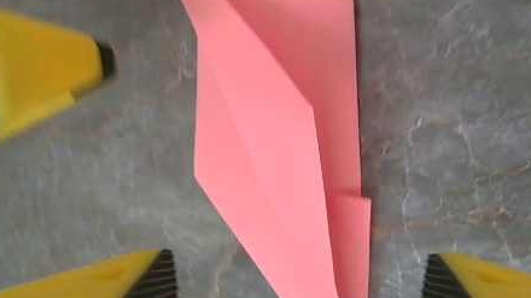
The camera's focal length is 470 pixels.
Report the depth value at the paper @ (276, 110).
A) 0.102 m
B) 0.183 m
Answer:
B)
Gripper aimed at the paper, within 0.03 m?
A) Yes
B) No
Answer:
A)
